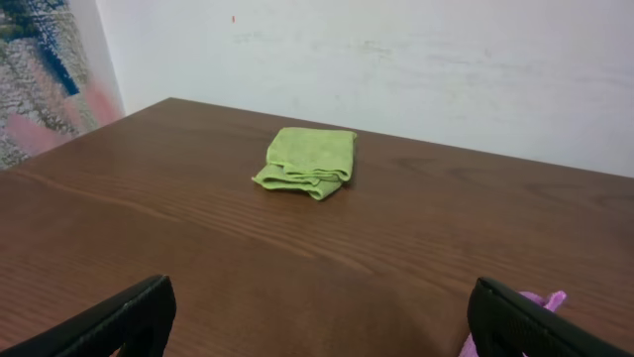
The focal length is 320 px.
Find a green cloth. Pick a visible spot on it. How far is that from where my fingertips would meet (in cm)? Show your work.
Where the fingertips would meet: at (316, 293), depth ≈ 9.5 cm
Green cloth: at (311, 153), depth ≈ 45.3 cm
Ahead = object depth − fingertip depth = 45.3 − 9.5 = 35.8 cm
Right of the fingertips ≈ -1.1 cm
Down from the fingertips ≈ -7.0 cm
Total distance = √(ahead² + right² + down²) = √(35.8² + (-1.1)² + (-7.0)²) = 36.5 cm
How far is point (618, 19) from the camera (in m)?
0.459
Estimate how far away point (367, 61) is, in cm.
59.2
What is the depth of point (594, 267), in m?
0.349
